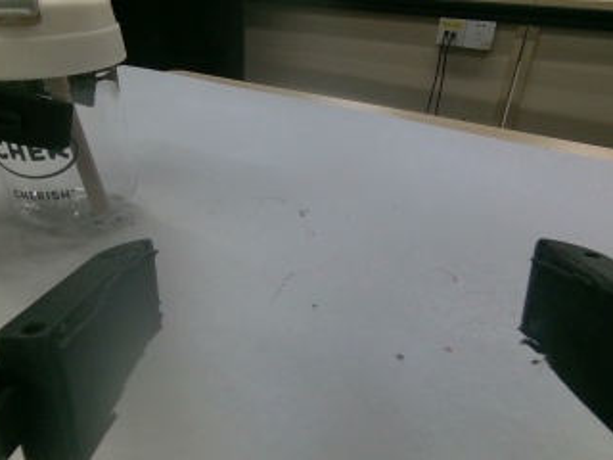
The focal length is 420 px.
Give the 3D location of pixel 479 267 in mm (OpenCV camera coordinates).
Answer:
(96, 21, 230)

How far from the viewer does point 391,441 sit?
0.144m

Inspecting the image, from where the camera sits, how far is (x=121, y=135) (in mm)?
233

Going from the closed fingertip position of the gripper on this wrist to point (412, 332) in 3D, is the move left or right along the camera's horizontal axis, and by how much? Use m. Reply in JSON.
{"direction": "right", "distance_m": 0.040}

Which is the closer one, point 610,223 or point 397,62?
point 610,223

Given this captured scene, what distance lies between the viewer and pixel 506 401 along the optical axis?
159 mm

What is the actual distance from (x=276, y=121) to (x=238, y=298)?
0.866 ft

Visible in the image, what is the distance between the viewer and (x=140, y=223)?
25.9 cm

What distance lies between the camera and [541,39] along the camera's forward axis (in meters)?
1.269

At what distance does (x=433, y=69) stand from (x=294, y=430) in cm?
148.6

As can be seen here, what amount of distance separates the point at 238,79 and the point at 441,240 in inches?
55.14

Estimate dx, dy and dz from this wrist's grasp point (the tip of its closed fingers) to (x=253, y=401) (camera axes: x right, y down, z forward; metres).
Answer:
(-0.028, 0.058, 0.043)

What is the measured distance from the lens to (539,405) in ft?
0.519

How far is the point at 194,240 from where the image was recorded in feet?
0.802

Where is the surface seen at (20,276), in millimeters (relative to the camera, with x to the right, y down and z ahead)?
(-147, 24, 212)

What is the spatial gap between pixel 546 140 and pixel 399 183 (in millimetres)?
250

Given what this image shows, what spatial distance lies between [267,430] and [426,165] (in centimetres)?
25.9

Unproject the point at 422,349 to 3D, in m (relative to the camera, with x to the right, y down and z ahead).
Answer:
(0.050, 0.052, 0.180)

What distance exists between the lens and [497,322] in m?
0.195

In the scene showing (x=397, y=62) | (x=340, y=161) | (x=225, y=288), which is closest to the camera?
(x=225, y=288)

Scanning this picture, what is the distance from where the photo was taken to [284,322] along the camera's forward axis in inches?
7.48

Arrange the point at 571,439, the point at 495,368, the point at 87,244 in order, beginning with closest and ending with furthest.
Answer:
the point at 571,439, the point at 495,368, the point at 87,244

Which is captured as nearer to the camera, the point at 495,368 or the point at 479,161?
the point at 495,368

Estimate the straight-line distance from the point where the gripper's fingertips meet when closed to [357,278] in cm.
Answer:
11.0

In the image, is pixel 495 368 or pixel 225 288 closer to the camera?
pixel 495 368

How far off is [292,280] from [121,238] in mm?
107

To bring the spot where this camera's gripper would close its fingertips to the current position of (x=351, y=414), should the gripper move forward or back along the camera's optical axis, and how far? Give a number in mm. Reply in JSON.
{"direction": "forward", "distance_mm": 39}
